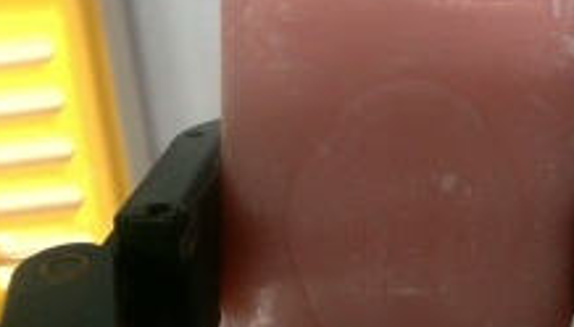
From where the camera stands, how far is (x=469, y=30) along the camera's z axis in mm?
69

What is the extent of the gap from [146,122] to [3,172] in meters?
0.05

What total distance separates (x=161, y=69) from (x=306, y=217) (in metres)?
0.14

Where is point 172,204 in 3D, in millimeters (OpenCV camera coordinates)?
(-14, 5, 73)

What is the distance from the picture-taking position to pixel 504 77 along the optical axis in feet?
0.23

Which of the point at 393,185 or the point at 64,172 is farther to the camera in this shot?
the point at 64,172

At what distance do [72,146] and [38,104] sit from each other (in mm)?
18

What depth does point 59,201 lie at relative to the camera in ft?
0.69

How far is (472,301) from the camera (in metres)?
0.07

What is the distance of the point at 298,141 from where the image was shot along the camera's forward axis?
7.4 cm

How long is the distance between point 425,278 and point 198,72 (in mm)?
146

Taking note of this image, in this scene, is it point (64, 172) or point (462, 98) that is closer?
point (462, 98)

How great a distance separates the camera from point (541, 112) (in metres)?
0.07

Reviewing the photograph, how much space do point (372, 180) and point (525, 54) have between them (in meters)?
0.03

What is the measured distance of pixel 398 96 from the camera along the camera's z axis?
0.232ft

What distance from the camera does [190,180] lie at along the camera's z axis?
78 millimetres

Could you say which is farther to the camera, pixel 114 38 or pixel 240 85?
pixel 114 38

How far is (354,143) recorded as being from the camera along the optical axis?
2.86 inches

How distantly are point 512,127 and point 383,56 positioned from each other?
0.02 m

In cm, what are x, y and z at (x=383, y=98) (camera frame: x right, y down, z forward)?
(1.2, -0.8, 7.1)

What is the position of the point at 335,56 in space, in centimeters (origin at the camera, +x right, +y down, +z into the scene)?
(0.6, -1.3, 6.9)
